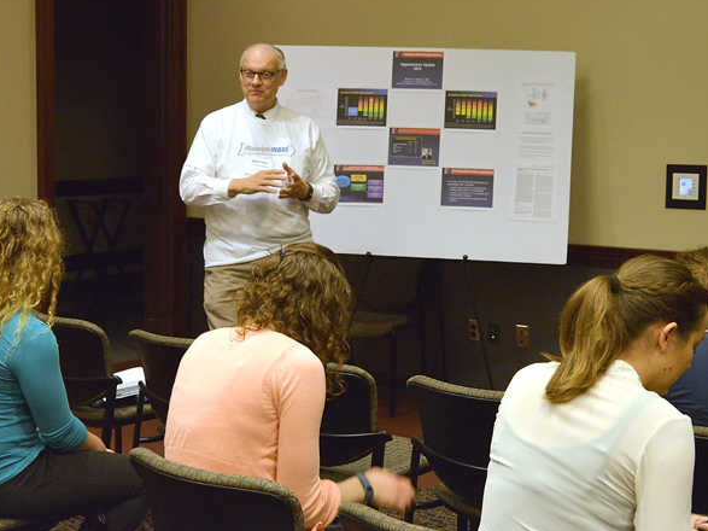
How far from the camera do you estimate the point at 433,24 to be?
16.2 ft

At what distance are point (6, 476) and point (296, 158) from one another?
2.17 metres

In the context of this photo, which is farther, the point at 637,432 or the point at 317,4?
the point at 317,4

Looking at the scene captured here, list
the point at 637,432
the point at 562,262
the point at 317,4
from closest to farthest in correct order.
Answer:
the point at 637,432 → the point at 562,262 → the point at 317,4

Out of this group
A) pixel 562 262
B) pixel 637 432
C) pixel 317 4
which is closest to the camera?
pixel 637 432

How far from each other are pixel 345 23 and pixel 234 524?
4.12 meters

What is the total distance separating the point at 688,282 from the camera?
1.46 m

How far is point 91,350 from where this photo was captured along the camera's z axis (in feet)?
9.00

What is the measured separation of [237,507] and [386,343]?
3.77 m

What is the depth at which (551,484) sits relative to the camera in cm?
137

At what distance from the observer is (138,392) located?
2965mm

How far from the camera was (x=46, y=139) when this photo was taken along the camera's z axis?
184 inches

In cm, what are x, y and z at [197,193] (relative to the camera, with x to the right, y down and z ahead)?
(-69, -32, 373)

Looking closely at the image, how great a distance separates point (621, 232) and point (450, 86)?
4.06 ft

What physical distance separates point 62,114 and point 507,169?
16.7ft

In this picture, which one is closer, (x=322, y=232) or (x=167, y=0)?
(x=322, y=232)

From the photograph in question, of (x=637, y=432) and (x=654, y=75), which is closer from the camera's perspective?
(x=637, y=432)

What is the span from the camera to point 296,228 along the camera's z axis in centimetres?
383

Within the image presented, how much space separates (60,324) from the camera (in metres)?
2.79

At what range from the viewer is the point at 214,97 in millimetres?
5572

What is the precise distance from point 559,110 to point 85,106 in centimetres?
536

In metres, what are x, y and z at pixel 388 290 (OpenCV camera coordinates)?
(0.20, 0.14, 4.90)

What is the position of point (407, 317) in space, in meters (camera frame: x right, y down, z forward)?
(0.30, 0.30, 4.79)
